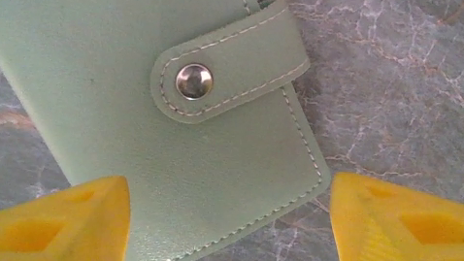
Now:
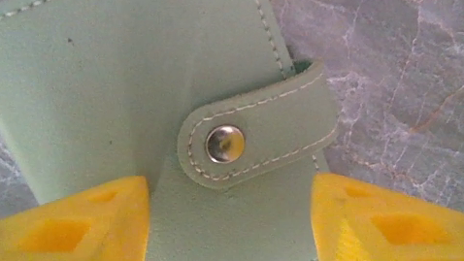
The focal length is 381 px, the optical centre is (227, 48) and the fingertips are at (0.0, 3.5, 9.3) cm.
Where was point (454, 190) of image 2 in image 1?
out of view
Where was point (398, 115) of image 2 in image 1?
[424, 7]
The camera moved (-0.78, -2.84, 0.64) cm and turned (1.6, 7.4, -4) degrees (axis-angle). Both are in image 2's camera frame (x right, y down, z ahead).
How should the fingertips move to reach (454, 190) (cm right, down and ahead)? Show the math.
In image 1: out of view, so can't triangulate
Depth ≈ 13.3 cm
Right of the camera ≈ 8.1 cm
Down from the camera ≈ 5.0 cm
Offset = (right, down, depth) - fingertips = (8.1, 5.0, 13.3) - (0.0, 3.5, 9.3) = (8.1, 1.5, 4.0) cm
Is that point where the fingertips would close? no
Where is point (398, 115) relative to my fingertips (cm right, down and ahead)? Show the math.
In image 1: (424, 7)
Lens distortion: small
Corrected for the turn = (424, 7) rotated by (-1.6, -7.4, 4) degrees = (367, 31)
Disparity in y = 31 - 115 = -84 px
Pixels from centre = 31 - 48 = -17 px
Depth = (focal length * move down - pixels from centre * move ahead) / disparity = (381 * (-2.84) - (-17) * 0.64) / (-84) = (-1082.04 - (-10.88)) / (-84) = -1071.16 / (-84) = 12.8 cm
Right of the camera = (x - centre x) * depth / focal length = (398 - 227) * 12.8 / 381 = 5.7 cm
Down from the camera = (y - centre y) * depth / focal length = (115 - 48) * 12.8 / 381 = 2.3 cm
Offset = (right, down, depth) - fingertips = (5.7, 2.3, 12.8) - (0.0, 3.5, 9.3) = (5.7, -1.2, 3.5) cm
Is that point where the fingertips would close? no
